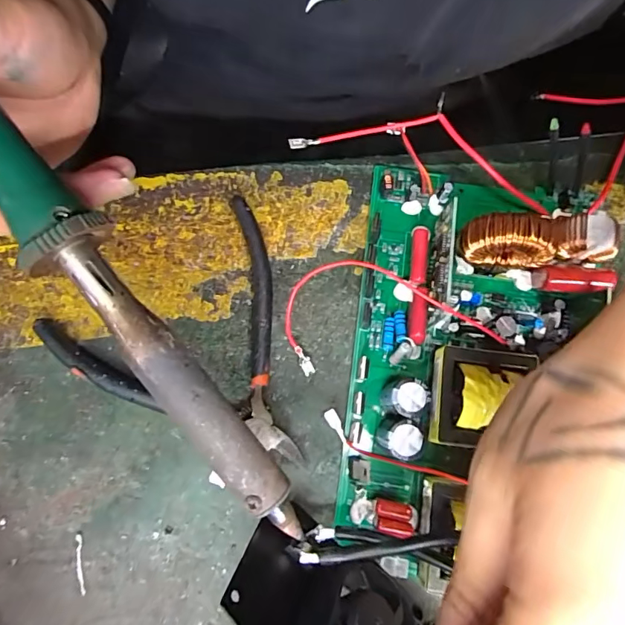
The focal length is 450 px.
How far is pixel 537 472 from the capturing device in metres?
0.10

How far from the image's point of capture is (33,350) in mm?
235

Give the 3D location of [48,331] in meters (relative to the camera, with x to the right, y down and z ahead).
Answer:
(-0.132, 0.010, 0.226)

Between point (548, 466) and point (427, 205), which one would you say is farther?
point (427, 205)

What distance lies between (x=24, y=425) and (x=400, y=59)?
27.9 cm

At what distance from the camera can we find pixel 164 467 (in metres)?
0.22

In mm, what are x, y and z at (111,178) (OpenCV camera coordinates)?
(-82, -55, 183)

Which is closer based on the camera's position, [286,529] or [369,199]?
[286,529]

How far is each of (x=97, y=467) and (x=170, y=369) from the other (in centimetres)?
9.9

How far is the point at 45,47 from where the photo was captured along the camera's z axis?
17.1 centimetres

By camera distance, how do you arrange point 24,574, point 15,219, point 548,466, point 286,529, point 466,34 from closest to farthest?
point 548,466
point 15,219
point 286,529
point 24,574
point 466,34

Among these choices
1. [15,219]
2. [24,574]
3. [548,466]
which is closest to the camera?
[548,466]

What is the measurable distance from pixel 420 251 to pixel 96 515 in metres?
0.20

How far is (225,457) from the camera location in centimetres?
16.6

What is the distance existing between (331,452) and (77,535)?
0.419 ft

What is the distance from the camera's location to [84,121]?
0.22m

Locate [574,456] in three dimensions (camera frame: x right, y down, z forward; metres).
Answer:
(0.058, 0.032, 0.101)

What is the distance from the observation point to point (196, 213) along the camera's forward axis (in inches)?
9.91

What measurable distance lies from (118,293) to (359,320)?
122 mm

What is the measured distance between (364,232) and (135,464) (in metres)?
0.17

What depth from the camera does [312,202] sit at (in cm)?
25.5

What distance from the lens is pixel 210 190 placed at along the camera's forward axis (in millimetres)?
254

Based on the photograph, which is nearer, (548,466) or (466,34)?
(548,466)
